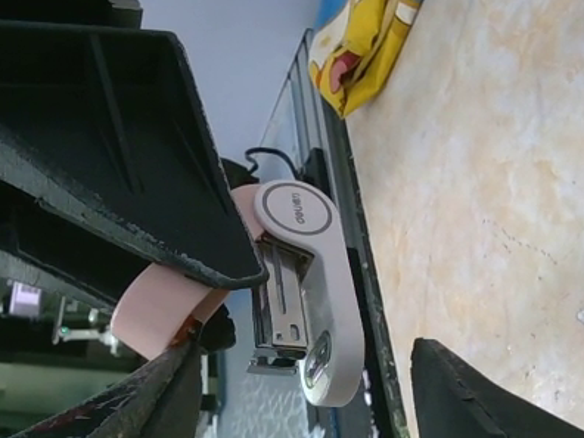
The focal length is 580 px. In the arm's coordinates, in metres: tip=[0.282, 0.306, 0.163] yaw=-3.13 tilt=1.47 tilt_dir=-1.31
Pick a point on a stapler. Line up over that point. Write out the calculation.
Stapler: pixel (306, 316)
Spot straight below the gripper: (309, 348)
Gap right in the image ≈ 0.000 m
Gap up in the image ≈ 0.008 m
Image right, in the arm's axes = (cos(yaw), sin(yaw)) = (cos(-3.13), sin(-3.13)) = (-1.000, -0.012)
Image up, in the arm's axes = (-sin(yaw), cos(yaw)) = (0.012, -1.000)
Move = gap right × image right + gap up × image up = 0.000 × (-1.000, -0.012) + 0.008 × (0.012, -1.000) = (0.000, -0.008) m
Target = tip + move = (0.282, 0.306) + (0.000, -0.008) = (0.282, 0.298) m
Length of the move = √(0.000² + (-0.008)²) = 0.008 m
Lined up before moving (within 0.02 m)? 0.008 < 0.02, so yes
